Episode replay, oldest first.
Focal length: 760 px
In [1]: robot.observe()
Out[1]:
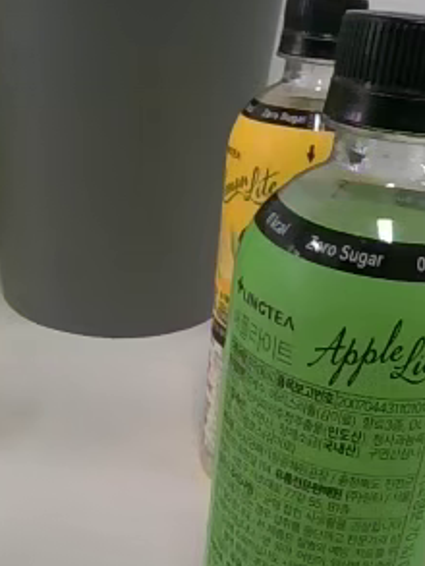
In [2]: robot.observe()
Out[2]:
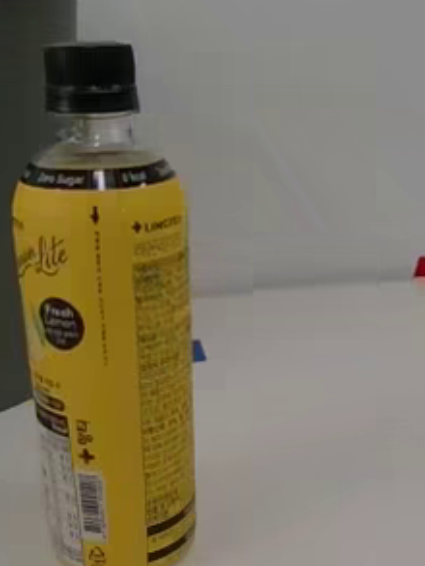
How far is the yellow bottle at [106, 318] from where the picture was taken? ~26.1 cm
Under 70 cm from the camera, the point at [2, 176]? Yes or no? yes
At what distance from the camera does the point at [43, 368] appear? ~27.6 cm
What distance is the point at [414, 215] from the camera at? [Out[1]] ~15.3 cm
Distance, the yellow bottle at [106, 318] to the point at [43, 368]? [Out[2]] ~3.5 cm
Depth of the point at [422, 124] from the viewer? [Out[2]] ~61.0 cm
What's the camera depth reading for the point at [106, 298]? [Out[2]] ~25.8 cm
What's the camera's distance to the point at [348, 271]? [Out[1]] ~14.9 cm
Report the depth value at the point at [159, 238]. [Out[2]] ~26.1 cm
